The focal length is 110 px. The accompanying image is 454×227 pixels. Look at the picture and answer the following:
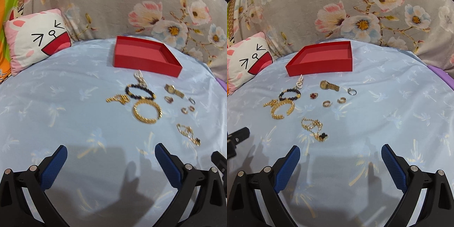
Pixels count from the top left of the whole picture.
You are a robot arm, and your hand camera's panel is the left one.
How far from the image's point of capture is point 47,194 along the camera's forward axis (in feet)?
0.31

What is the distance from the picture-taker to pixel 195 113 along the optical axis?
21.6cm

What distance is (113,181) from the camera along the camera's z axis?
120 mm

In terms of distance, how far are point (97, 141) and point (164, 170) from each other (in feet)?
0.35

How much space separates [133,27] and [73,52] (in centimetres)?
35.1

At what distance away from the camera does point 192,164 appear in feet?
0.43

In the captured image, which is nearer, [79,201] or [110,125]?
[79,201]

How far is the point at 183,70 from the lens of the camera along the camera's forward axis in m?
0.39

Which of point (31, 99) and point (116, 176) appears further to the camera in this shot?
point (31, 99)

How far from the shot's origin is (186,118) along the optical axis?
0.20m

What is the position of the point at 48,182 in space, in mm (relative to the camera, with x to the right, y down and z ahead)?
(-51, 55, 60)

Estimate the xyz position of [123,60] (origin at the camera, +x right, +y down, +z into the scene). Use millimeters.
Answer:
(31, -166, 308)

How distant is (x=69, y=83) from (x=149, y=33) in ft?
1.75

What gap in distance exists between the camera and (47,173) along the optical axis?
6.2 centimetres

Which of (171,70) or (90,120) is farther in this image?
(171,70)

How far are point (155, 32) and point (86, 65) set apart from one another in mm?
455

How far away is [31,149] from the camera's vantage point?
132mm
